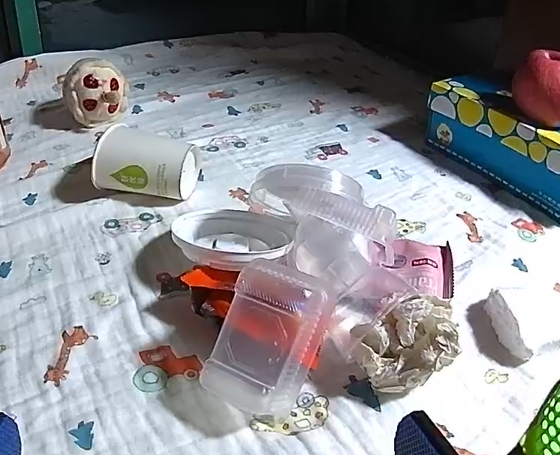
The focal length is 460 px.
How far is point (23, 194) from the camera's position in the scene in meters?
0.418

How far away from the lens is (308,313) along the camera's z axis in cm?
25.1

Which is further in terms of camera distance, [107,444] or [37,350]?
[37,350]

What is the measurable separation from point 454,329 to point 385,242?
0.114m

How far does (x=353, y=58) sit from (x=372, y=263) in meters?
0.621

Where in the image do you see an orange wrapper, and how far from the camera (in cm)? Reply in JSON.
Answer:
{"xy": [214, 293], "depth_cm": 30.3}

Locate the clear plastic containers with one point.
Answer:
(269, 339)

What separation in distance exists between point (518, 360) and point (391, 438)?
0.126 m

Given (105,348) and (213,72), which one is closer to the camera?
(105,348)

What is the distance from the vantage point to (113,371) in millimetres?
272

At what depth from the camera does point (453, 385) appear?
0.925ft

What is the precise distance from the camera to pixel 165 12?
0.752m

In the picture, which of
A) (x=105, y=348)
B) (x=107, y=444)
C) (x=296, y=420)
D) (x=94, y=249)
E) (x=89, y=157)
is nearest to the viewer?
(x=107, y=444)

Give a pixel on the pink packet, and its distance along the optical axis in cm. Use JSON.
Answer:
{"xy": [419, 270], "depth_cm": 34.2}

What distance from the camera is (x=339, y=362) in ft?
0.973

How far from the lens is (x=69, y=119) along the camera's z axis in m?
0.566

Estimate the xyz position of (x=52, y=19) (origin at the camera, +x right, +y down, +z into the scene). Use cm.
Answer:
(-34.6, -35.0, 62.7)

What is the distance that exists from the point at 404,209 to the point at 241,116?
0.253 meters

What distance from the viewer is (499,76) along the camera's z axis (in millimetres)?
580

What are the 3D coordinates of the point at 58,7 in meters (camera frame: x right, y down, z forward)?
(-0.335, -0.368, 0.622)
